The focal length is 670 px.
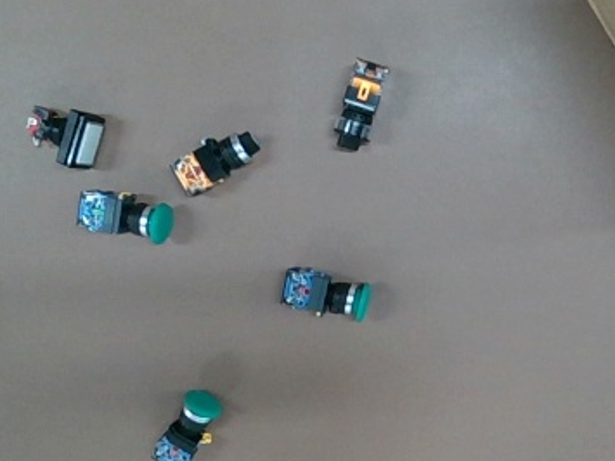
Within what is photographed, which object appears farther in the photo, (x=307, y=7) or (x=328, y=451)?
(x=328, y=451)

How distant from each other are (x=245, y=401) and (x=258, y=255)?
0.483 feet

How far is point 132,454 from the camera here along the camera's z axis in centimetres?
68.9

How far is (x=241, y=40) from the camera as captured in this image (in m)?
0.63

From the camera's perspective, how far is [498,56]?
0.60 meters

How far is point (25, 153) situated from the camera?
0.67m

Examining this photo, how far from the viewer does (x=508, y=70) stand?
59.9 cm

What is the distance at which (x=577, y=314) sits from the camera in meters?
0.61

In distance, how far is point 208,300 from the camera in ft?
2.17

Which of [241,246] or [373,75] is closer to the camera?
[373,75]

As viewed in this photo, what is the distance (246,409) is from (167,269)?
15.8 cm

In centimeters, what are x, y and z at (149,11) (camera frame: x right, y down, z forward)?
(-13.8, -19.4, 64.1)

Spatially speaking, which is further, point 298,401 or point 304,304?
point 298,401

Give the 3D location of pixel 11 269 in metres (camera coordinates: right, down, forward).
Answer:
(-0.285, 0.040, 0.685)

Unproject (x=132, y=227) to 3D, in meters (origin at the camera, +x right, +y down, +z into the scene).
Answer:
(-0.157, -0.001, 0.637)

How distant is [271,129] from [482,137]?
0.19 meters

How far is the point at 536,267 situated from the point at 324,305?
0.662ft

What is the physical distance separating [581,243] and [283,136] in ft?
0.96

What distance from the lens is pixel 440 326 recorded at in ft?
2.07

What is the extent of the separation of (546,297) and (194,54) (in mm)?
394

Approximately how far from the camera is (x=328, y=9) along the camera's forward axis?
0.62 m
